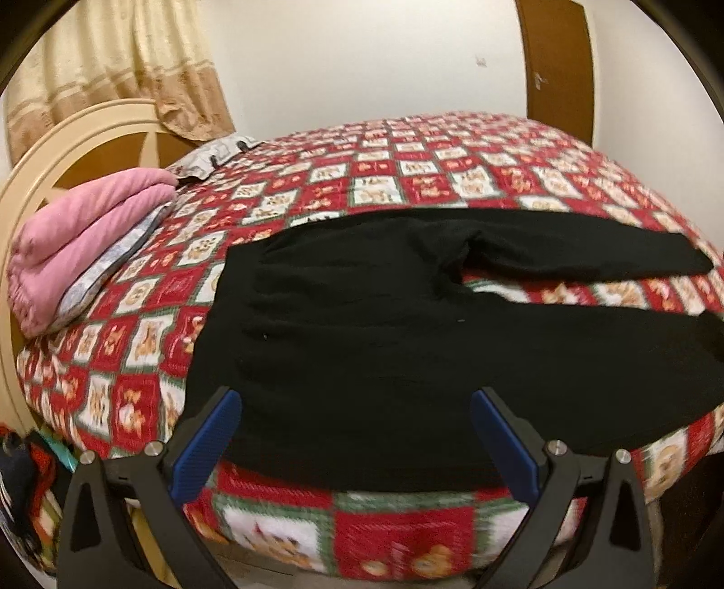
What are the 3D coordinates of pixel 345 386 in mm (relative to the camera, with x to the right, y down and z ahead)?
(-6, 54, 191)

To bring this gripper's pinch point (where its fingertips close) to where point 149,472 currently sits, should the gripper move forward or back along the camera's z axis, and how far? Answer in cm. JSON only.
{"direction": "back", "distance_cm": 8.0}

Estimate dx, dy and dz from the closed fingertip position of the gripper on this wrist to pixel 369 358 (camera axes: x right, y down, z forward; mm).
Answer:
(11, 2, 71)

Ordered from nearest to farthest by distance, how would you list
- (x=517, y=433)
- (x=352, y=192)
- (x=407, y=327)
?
(x=517, y=433), (x=407, y=327), (x=352, y=192)

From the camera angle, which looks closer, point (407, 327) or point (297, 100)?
point (407, 327)

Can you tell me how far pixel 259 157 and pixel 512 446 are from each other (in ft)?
3.617

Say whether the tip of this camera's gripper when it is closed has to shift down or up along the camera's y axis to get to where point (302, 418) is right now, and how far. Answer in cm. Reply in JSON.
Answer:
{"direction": "down", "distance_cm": 4.2}

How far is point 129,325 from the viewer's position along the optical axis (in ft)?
0.972

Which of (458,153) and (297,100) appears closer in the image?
(458,153)

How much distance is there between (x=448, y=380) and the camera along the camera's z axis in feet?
0.590

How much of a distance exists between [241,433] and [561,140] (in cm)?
117.4

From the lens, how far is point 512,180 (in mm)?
413

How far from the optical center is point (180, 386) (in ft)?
0.715

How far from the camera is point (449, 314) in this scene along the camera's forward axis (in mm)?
212

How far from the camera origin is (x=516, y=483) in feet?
0.203

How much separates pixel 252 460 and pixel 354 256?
0.716ft

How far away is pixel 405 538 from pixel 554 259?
0.963 feet

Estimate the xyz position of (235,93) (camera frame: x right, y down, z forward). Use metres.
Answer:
(-0.940, -1.718, 1.556)

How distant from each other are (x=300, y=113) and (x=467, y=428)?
2.369m

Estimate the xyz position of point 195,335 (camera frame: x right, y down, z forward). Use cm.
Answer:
(-16.7, 2.8, 25.6)

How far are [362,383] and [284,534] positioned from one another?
0.426 ft

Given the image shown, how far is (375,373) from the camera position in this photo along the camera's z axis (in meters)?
0.193

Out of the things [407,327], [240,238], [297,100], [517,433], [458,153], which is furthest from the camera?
[297,100]

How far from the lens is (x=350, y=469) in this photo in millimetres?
159

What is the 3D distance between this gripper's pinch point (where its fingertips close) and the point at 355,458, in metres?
0.070

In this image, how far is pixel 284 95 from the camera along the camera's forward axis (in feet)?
5.477

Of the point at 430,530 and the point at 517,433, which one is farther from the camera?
the point at 430,530
